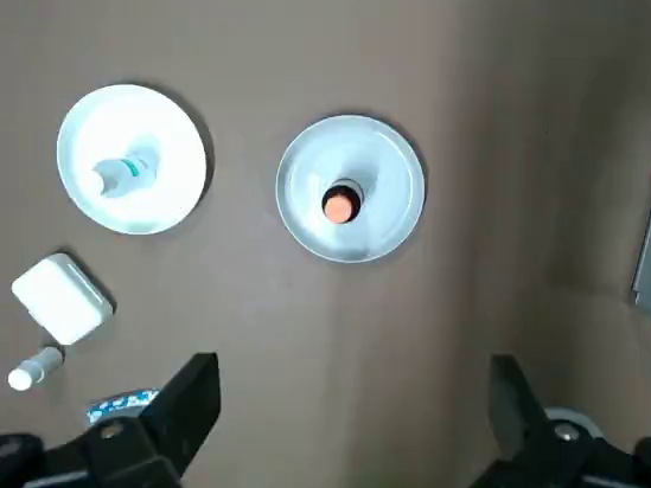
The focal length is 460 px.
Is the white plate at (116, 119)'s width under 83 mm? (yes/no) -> no
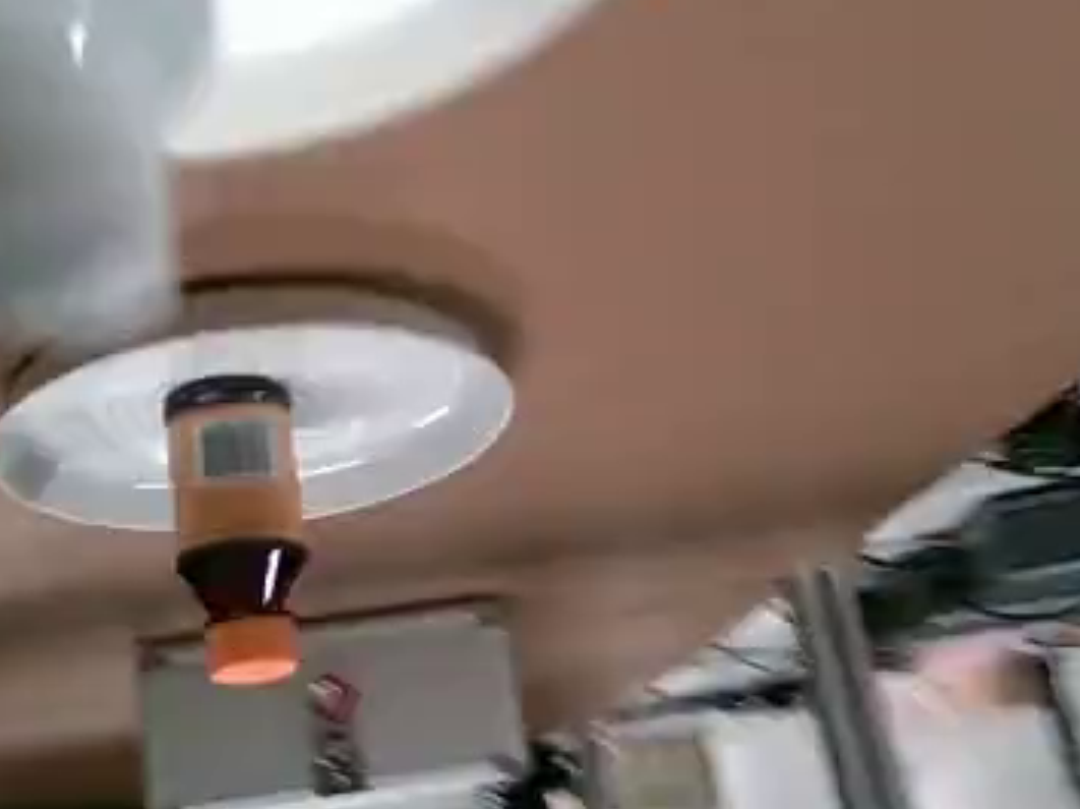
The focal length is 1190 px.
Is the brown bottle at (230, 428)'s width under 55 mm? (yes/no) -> yes
